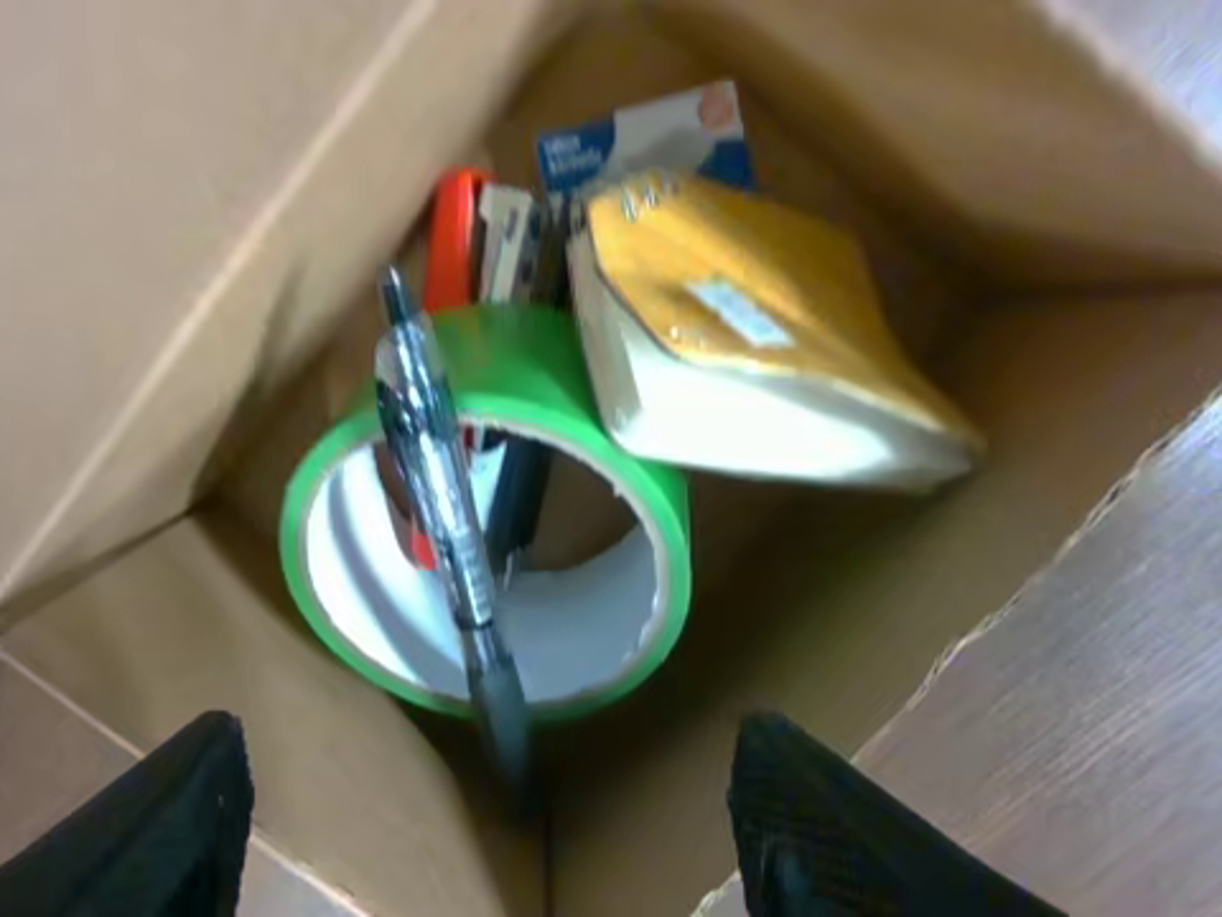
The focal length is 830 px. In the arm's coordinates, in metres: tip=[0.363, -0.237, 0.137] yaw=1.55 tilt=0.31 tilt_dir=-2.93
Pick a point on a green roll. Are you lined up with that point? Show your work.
Green roll: at (591, 620)
Going straight down, the gripper lands at: (534, 514)
Gap right in the image ≈ 0.015 m
Gap up in the image ≈ -0.022 m
Image right, in the arm's axes = (cos(yaw), sin(yaw)) = (cos(1.55), sin(1.55)) = (0.021, 1.000)
Image up, in the arm's axes = (-sin(yaw), cos(yaw)) = (-1.000, 0.021)
Move = gap right · image right + gap up · image up = 0.015 · (0.021, 1.000) + (-0.022) · (-1.000, 0.021) = (0.022, 0.015) m
New position = tip + move = (0.363, -0.237) + (0.022, 0.015) = (0.385, -0.222) m
Distance to move = √(0.022² + 0.015²) = 0.027 m
Lined up (within 0.02 m)? 0.027 ≥ 0.02, so no
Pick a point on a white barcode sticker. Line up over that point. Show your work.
White barcode sticker: at (716, 294)
Going straight down, the gripper lands at: (534, 514)
Gap right in the image ≈ 0.037 m
Gap up in the image ≈ 0.056 m
Image right, in the arm's axes = (cos(yaw), sin(yaw)) = (cos(1.55), sin(1.55)) = (0.021, 1.000)
Image up, in the arm's axes = (-sin(yaw), cos(yaw)) = (-1.000, 0.021)
Move = gap right · image right + gap up · image up = 0.037 · (0.021, 1.000) + 0.056 · (-1.000, 0.021) = (-0.055, 0.038) m
New position = tip + move = (0.363, -0.237) + (-0.055, 0.038) = (0.308, -0.199) m
Distance to move = √((-0.055)² + 0.038²) = 0.067 m
Already lined up (within 0.02 m)? 0.067 ≥ 0.02, so no
